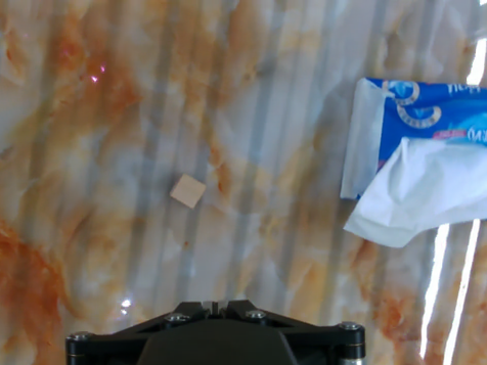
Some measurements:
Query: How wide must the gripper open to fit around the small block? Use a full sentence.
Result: The real width of the small block is roughly 2.0 centimeters.
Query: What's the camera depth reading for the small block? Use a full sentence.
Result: From the look of it, the small block is 34.1 centimeters from the camera.
